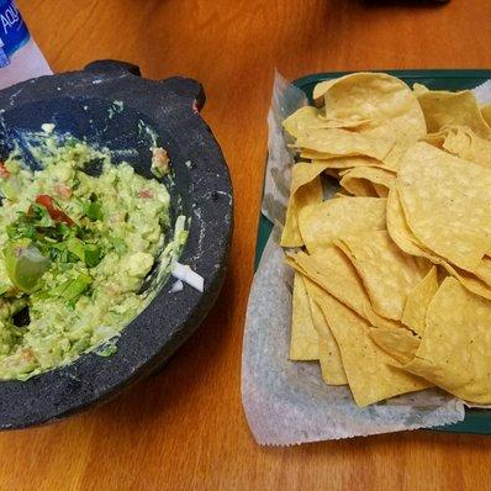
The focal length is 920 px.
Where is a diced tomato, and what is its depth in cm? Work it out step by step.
Location: (53, 210)
Endpoints: (37, 196), (70, 225)
Size in the image = √((70 - 37)² + (225 - 196)²) = 44 px
Actual size ≈ 2.4 cm
Depth = focal length · actual size / size in the image = 920 · 2.4 / 44 = 50.2 cm
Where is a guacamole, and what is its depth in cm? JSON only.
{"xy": [47, 263], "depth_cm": 49.7}
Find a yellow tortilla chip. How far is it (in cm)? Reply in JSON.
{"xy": [420, 251], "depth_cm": 51.1}
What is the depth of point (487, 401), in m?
0.471
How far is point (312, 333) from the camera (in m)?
0.498
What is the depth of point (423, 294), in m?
0.497
